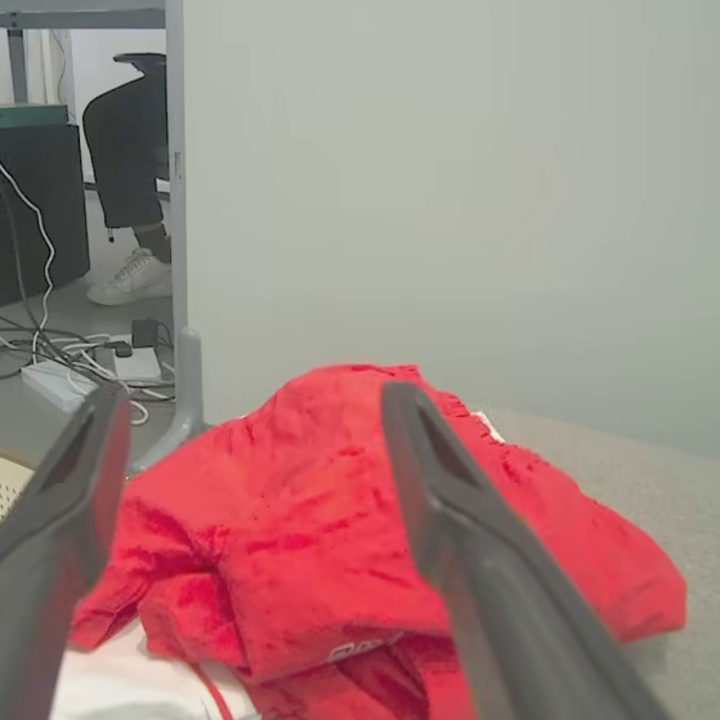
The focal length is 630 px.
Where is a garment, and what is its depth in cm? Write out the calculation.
Pixel: (124, 117)
Edges: (124, 84), (124, 227)
Apparent size = 227 − 84 = 143 px
True size ≈ 37.3 cm
Distance = focal length × true size / apparent size = 630 × 37.3 / 143 = 164.3 cm
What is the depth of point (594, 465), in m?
0.43
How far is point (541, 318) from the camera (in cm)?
74.3
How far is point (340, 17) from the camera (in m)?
0.72
